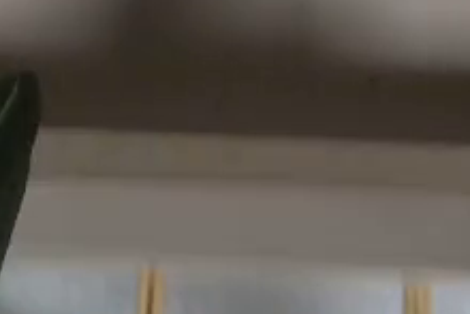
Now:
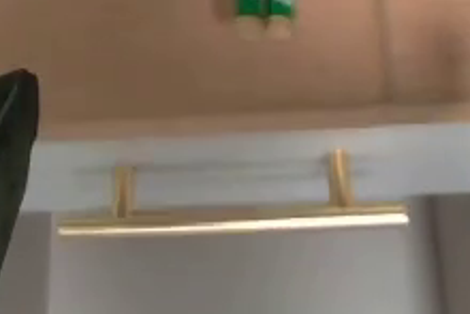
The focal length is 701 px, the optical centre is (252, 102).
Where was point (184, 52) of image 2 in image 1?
out of view
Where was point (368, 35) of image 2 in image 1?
out of view
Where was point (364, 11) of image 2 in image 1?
out of view
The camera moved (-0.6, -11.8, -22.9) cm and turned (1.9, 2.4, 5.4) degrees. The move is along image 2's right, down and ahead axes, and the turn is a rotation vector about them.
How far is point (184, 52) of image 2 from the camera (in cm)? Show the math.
Same point in image 1: out of view, so can't triangulate
Estimated depth ≈ 17.9 cm
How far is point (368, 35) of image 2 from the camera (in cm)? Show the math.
Same point in image 1: out of view, so can't triangulate
Estimated depth ≈ 17.9 cm
